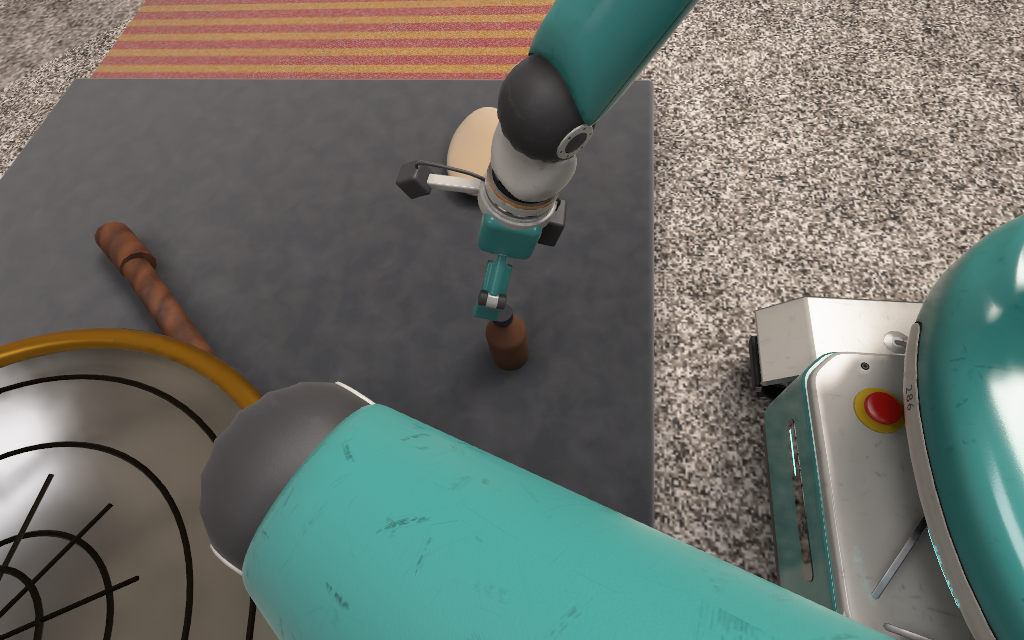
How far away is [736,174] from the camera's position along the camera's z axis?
971 mm

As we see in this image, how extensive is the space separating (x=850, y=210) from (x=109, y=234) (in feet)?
4.149

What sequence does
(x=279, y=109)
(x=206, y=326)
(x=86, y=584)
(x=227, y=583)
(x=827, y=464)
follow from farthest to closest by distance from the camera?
(x=279, y=109) > (x=206, y=326) > (x=86, y=584) > (x=227, y=583) > (x=827, y=464)

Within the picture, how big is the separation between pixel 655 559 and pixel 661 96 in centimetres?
114.4

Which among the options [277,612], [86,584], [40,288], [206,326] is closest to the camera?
[277,612]

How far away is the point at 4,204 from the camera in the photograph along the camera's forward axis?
40.83 inches

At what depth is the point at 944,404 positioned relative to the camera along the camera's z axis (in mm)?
415

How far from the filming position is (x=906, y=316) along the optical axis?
2.124 feet

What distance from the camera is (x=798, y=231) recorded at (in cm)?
90.1

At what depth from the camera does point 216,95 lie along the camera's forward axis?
3.728ft

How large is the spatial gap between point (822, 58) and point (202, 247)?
126.6 cm

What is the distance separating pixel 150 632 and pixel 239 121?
0.913m

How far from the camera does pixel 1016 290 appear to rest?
1.412 ft

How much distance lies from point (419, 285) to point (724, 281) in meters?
0.498

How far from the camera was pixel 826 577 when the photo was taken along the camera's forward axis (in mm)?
486

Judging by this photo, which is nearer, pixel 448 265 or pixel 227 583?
pixel 227 583

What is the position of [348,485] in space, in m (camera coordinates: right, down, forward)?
(-0.040, 0.040, 0.129)

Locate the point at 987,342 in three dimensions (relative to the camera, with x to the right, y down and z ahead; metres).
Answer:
(0.375, 0.018, 0.418)

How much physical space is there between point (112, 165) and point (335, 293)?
0.608 metres

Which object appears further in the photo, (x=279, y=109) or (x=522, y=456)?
(x=279, y=109)

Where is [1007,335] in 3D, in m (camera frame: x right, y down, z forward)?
(0.389, 0.012, 0.417)

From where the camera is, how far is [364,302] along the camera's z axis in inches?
33.60

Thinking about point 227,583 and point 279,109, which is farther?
point 279,109
